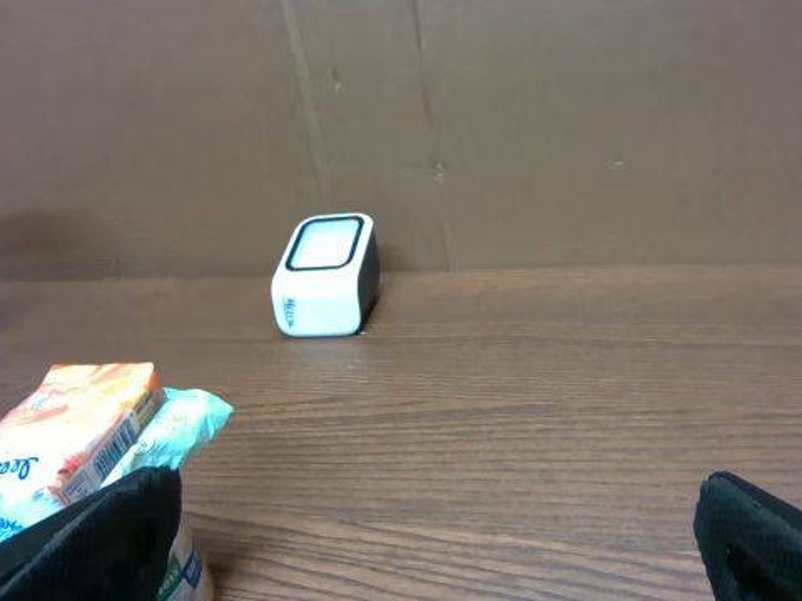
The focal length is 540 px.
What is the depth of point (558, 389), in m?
0.42
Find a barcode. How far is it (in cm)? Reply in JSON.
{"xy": [107, 456], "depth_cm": 22.4}
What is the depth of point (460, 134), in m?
0.58
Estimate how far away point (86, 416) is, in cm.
22.8
